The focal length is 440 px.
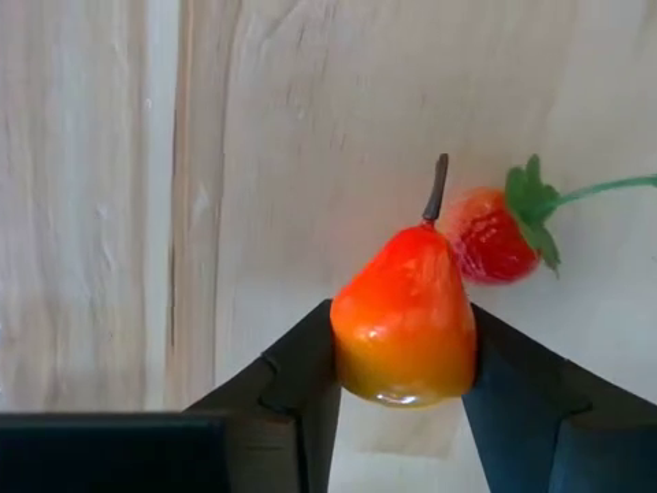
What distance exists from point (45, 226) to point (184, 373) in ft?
0.171

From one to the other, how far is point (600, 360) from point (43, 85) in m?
0.163

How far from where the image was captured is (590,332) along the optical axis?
0.124 m

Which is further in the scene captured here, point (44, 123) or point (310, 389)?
point (44, 123)

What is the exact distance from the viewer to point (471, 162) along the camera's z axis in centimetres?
10.9

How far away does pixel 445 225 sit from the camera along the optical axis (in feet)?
0.362

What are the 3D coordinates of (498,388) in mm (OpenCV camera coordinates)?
(30, 25, 75)

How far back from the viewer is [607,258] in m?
0.116

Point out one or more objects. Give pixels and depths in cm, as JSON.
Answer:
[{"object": "little pear", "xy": [403, 326], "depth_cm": 8.0}]

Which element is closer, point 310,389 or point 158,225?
point 310,389

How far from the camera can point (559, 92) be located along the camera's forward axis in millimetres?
103

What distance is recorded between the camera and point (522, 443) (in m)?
0.068

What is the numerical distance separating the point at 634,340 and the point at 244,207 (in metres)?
0.118

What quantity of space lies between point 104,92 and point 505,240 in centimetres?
9.6

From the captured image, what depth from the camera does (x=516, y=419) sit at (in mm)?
69

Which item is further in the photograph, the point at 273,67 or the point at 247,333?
the point at 247,333

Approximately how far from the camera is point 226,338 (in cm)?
12.4

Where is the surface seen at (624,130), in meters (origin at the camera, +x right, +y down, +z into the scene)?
(0.074, -0.029, 0.106)
